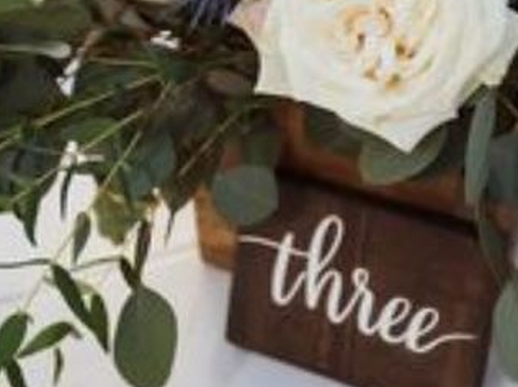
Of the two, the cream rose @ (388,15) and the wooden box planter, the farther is the wooden box planter.
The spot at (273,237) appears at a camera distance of 73 centimetres.
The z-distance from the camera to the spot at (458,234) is 70 centimetres.
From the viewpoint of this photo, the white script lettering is 72 centimetres away.
